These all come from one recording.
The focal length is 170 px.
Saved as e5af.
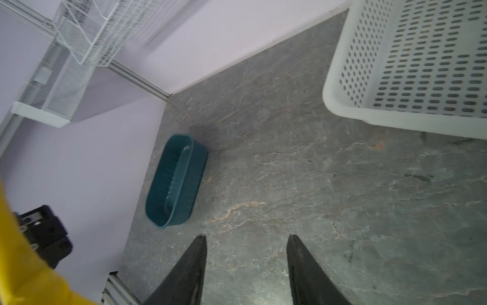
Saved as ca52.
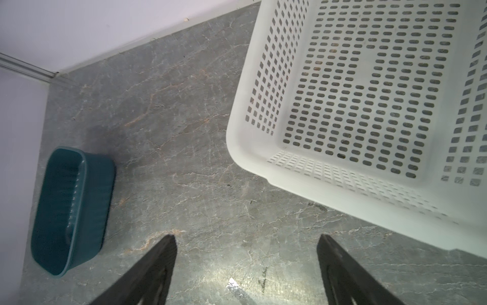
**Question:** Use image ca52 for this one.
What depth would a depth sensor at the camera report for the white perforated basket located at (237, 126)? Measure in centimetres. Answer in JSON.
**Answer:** {"answer_cm": 19}

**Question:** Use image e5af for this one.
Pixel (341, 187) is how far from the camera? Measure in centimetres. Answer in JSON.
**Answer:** {"answer_cm": 28}

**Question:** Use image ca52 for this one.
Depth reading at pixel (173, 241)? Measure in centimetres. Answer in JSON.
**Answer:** {"answer_cm": 10}

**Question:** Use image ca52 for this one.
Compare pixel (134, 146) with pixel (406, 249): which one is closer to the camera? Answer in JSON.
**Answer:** {"answer": "pixel (406, 249)"}

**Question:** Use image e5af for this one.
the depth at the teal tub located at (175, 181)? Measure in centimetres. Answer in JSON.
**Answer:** {"answer_cm": 57}

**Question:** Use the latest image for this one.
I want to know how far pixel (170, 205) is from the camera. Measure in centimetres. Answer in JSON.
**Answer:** {"answer_cm": 34}

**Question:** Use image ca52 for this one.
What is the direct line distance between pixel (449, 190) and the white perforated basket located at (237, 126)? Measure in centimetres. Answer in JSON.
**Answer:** {"answer_cm": 26}

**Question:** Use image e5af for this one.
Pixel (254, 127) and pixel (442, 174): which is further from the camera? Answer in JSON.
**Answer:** {"answer": "pixel (254, 127)"}

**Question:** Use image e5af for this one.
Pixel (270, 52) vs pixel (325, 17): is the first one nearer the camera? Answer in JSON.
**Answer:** {"answer": false}

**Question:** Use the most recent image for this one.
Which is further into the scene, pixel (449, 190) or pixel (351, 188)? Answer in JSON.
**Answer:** {"answer": "pixel (449, 190)"}

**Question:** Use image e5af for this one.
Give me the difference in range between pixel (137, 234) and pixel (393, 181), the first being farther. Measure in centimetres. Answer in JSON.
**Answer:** {"answer_cm": 37}

